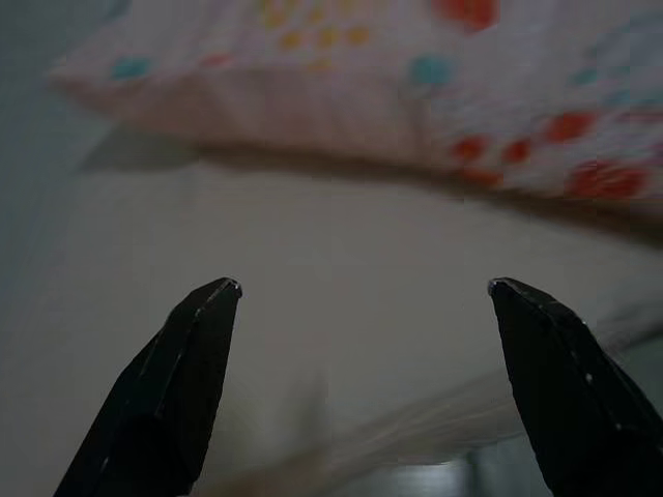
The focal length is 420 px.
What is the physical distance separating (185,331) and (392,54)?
0.882 feet

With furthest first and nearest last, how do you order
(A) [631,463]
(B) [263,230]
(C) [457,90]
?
(B) [263,230]
(C) [457,90]
(A) [631,463]

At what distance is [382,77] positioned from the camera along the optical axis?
0.967 feet

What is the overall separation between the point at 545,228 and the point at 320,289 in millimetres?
193

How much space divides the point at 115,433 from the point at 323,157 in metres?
0.351

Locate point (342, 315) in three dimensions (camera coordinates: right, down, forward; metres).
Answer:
(0.005, 0.054, 0.340)

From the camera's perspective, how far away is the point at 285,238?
1.212 ft

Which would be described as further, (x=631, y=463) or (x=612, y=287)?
(x=612, y=287)

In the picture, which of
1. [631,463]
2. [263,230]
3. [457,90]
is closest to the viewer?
[631,463]

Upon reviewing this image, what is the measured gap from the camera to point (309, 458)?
1.034 feet

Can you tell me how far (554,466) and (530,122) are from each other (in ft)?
0.892

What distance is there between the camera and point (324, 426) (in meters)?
0.315

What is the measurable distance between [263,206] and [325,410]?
0.596 feet

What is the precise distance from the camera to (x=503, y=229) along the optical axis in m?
0.353

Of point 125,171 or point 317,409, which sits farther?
point 125,171

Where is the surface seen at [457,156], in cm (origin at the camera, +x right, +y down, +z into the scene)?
(9.2, -6.9, 32.0)

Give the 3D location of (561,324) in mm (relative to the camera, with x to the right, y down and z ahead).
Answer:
(44, 15, 82)

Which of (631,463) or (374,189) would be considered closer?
(631,463)

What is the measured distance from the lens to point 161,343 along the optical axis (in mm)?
78

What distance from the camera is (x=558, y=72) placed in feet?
0.970

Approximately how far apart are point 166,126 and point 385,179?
7.47 inches

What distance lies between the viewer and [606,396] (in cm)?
6.8

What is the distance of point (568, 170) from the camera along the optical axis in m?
0.299
